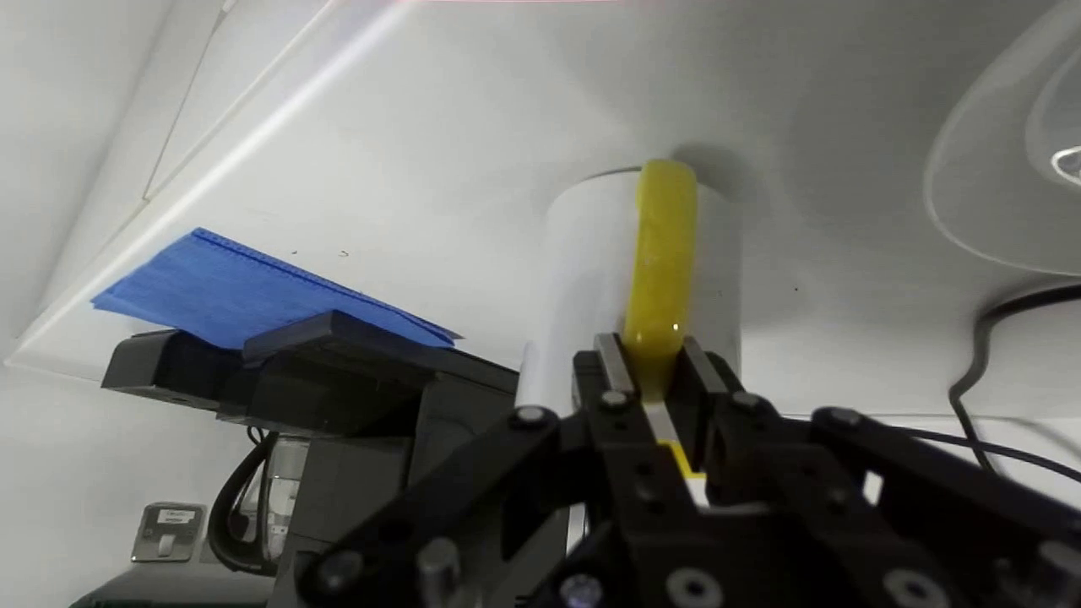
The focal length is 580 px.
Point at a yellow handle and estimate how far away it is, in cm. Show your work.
Pixel: (663, 246)
Endpoints: (647, 401), (671, 161)
Span in the image = √((671 − 647)² + (401 − 161)²) = 241 px
Actual span ≈ 7.2 cm
Depth = focal length × actual span / span in the image = 580 × 7.2 / 241 = 17.3 cm
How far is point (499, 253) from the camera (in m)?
0.300
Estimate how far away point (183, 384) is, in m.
0.521
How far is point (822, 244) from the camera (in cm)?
25.4
